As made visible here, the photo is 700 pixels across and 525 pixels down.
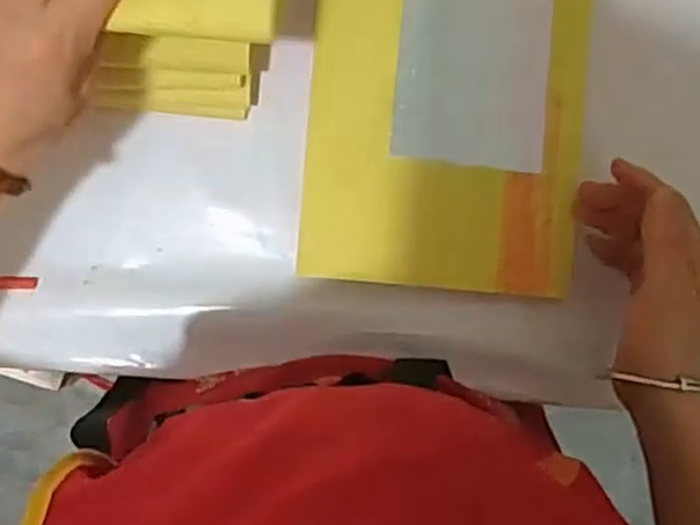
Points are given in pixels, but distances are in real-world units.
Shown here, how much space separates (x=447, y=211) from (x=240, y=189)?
123mm

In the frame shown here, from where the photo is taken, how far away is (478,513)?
234mm

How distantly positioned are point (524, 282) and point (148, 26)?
248mm

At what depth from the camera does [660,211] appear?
37.4 cm

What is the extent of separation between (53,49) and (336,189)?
0.581ft

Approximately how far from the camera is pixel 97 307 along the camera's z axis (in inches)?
17.08

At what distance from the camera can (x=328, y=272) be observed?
427 millimetres

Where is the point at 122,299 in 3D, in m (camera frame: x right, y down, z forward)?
(-0.132, 0.021, 0.436)

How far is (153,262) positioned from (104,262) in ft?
0.089

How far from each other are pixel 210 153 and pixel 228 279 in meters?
0.075

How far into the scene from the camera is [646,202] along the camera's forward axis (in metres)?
0.379

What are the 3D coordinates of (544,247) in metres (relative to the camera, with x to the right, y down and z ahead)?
(0.113, -0.009, 0.433)

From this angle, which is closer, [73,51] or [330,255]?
[73,51]

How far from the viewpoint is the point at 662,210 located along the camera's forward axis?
0.375 metres

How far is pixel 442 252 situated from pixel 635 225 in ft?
0.344

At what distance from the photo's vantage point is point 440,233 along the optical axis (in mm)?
427

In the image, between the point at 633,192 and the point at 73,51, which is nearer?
the point at 73,51

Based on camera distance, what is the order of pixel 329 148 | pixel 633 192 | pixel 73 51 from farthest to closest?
1. pixel 329 148
2. pixel 633 192
3. pixel 73 51

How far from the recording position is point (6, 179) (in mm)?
314

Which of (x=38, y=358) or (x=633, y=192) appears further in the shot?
(x=38, y=358)

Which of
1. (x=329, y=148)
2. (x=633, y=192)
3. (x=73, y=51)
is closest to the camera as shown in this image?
(x=73, y=51)

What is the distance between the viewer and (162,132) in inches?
16.92

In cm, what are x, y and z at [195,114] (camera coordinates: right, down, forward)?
(-8.7, -8.3, 41.7)
